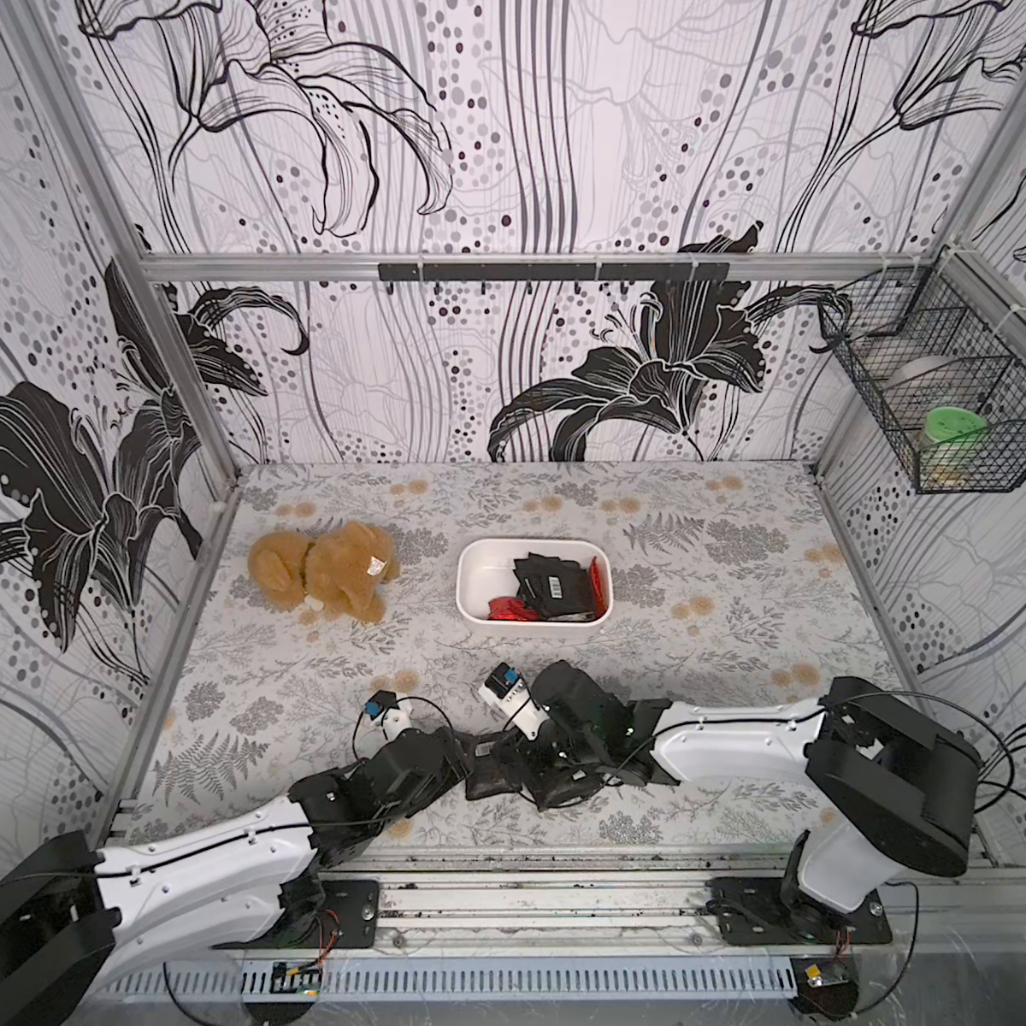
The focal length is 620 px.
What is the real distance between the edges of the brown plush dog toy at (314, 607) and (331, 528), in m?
0.133
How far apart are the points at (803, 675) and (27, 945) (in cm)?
95.5
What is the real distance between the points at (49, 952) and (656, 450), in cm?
112.8
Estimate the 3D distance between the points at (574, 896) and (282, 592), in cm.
59.8
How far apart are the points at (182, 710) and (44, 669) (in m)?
0.201
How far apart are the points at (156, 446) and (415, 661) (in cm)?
55.4
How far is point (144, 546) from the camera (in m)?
0.990
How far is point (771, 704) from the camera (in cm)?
92.1
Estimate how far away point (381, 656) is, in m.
0.980
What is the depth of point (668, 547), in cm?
111.7
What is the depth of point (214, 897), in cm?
51.4
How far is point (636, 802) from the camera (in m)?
0.839
